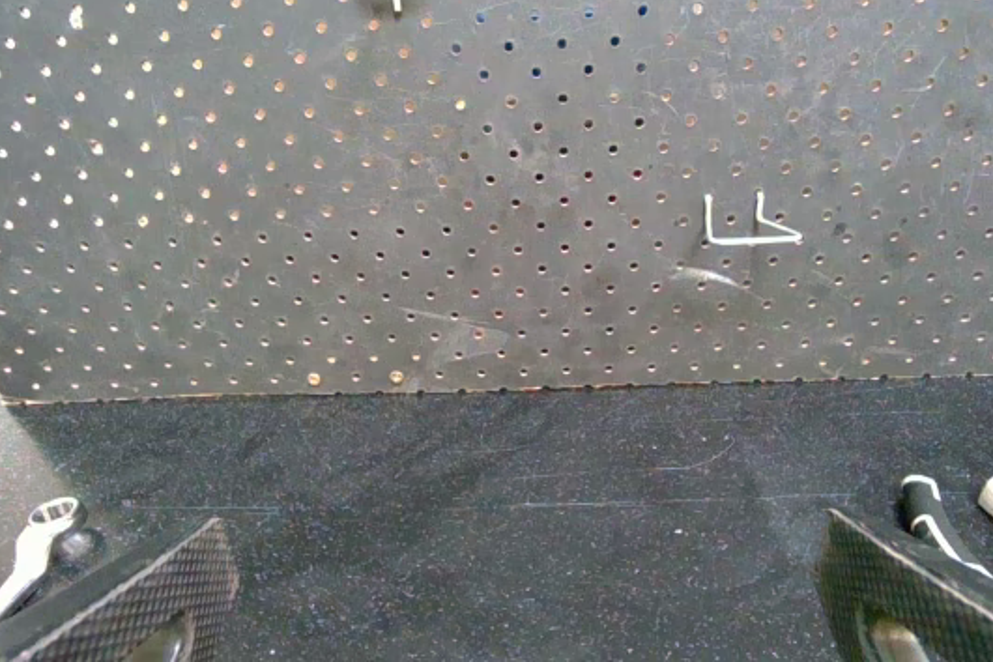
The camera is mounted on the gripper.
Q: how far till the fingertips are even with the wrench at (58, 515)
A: Looks like 13.7 cm.
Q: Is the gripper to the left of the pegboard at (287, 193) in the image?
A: no
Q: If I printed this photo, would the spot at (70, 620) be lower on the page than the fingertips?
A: Yes.
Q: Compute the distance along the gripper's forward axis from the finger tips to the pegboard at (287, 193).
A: Looks like 25.0 cm.
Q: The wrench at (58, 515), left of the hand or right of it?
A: The wrench at (58, 515)? left.
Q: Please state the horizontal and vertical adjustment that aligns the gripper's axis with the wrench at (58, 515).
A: The gripper should go 23.1 cm to the left and 14.0 cm down.
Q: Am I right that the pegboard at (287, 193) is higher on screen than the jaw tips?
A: Yes.
